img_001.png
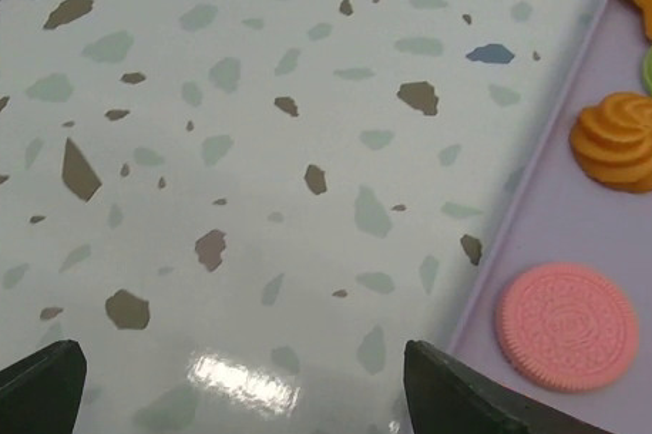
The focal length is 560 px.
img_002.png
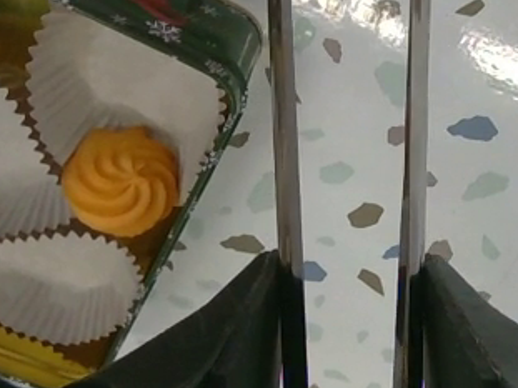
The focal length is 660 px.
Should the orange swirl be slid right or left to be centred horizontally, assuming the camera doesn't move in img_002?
right

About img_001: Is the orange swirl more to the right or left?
right

